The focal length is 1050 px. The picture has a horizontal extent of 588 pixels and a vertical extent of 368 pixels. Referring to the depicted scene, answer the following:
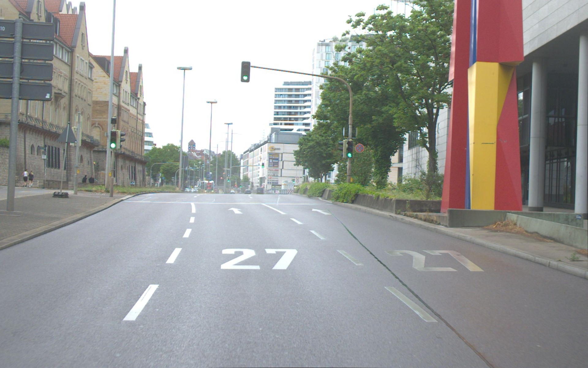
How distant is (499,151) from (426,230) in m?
2.93

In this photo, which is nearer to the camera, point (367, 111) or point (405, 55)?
point (405, 55)

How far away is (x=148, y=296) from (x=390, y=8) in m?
30.0

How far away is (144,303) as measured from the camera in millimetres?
11640

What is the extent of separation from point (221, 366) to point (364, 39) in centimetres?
3654

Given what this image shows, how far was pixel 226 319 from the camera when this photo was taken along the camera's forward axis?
1058 cm

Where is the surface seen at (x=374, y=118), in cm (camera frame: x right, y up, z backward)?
(446, 333, -5712)

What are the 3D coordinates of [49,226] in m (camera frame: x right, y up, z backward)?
(-5.44, -1.04, -23.56)

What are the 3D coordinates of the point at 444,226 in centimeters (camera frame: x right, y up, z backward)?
(376, -114, -2586)

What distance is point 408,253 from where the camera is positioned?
753 inches

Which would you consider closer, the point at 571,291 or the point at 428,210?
the point at 571,291

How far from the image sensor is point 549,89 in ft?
152

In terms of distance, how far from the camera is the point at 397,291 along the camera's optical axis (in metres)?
13.3

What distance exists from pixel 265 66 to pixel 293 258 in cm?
3224

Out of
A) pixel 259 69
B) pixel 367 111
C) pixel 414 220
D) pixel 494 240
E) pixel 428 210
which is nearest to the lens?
pixel 494 240

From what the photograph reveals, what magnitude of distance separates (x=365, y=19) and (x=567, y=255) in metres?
26.3

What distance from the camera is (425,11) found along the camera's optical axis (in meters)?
41.1

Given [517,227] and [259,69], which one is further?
[259,69]

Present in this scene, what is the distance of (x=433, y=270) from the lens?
52.3ft

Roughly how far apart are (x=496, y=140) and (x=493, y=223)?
2658mm

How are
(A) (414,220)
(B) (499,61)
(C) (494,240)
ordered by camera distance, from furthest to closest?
(A) (414,220) > (B) (499,61) > (C) (494,240)

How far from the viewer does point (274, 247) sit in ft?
65.7

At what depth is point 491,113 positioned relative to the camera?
89.6 feet
